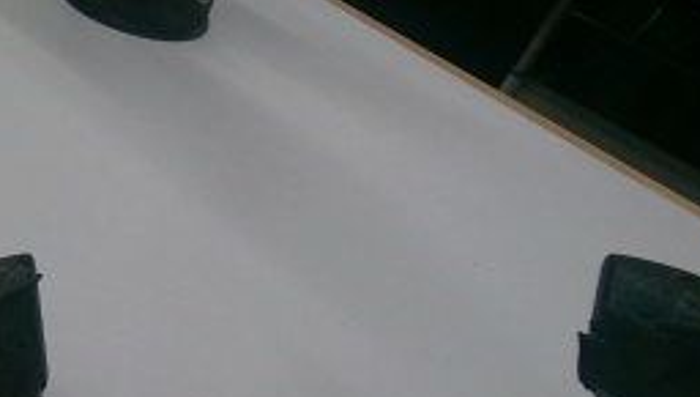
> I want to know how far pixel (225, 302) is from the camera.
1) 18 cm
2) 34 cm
1) 18 cm
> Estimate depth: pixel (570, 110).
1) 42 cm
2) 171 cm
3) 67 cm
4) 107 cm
2) 171 cm
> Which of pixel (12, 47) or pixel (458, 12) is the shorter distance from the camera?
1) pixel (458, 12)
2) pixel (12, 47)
2) pixel (12, 47)
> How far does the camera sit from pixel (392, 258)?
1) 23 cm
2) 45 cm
1) 23 cm
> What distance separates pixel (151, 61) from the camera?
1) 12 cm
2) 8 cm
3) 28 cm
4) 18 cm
3) 28 cm
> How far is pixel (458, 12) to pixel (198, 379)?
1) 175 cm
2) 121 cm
1) 175 cm
